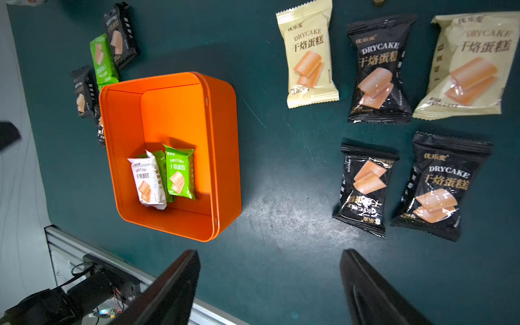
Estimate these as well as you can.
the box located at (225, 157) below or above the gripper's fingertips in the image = above
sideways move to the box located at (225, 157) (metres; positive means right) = -0.053
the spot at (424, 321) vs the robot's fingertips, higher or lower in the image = lower
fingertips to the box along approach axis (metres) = 0.142
